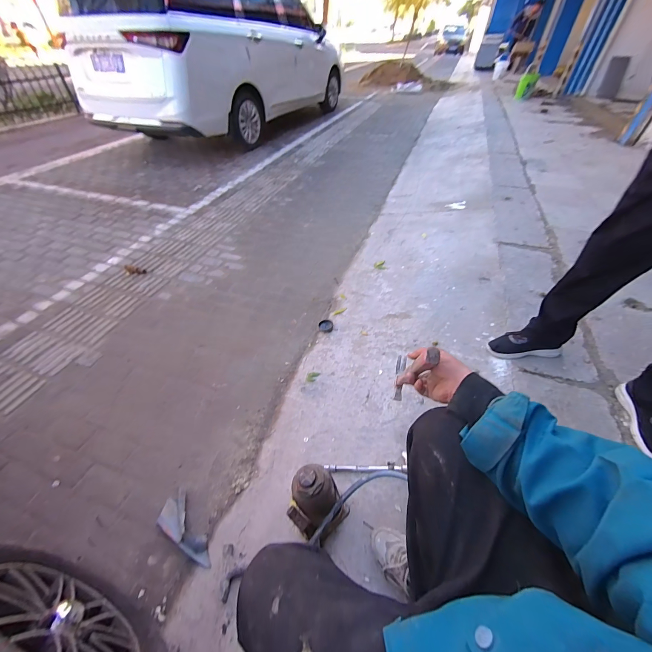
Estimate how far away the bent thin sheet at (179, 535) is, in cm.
89.7
